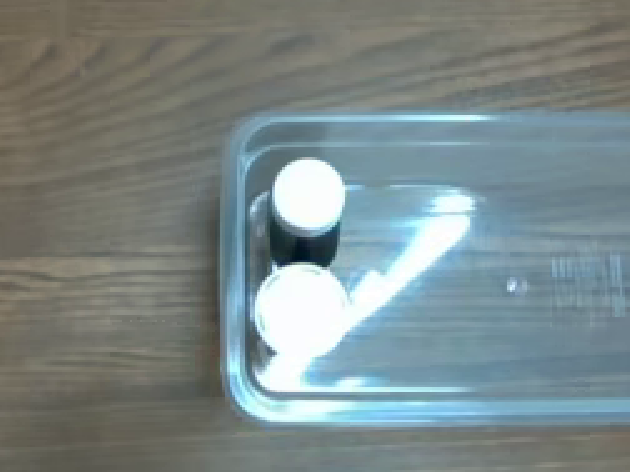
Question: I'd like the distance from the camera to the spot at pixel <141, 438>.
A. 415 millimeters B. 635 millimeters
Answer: A. 415 millimeters

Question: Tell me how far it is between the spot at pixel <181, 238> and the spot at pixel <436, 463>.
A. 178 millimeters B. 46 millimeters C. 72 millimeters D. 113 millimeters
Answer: A. 178 millimeters

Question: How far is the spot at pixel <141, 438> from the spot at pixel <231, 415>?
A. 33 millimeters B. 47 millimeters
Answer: B. 47 millimeters

